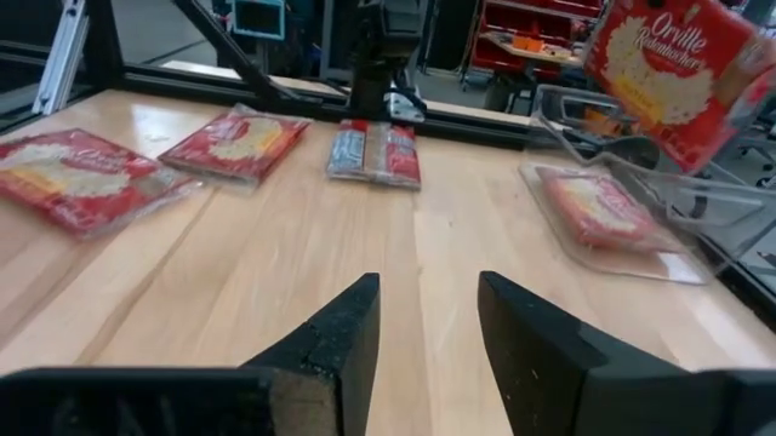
- Which side edge of the frame is the top red popcorn packet at (680, 58) farthest from: right or left? Return JSON.
- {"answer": "left"}
- Two claims: the top red popcorn packet at (680, 58) is to the left of the red wrapper at (70, 175), or the top red popcorn packet at (680, 58) is to the right of the red wrapper at (70, 175), from the camera's view. Which direction appears in the true claim: left or right? Return JSON.
- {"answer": "right"}
- Calling sorted(objects, key=lambda o: o.y) on pixel coordinates with y pointing down, which is first, the top red popcorn packet at (680, 58) or the red wrapper at (70, 175)? Return JSON.
- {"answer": "the top red popcorn packet"}
- If a hook dragged the red wrapper at (70, 175) horizontally until it lined up with the picture's centre, would it move right or left? Return JSON.
- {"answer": "right"}
- Taking image rows numbered from the bottom, is the row of the red wrapper at (70, 175) minus the row of the top red popcorn packet at (680, 58) negative or positive? Return JSON.
- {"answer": "negative"}
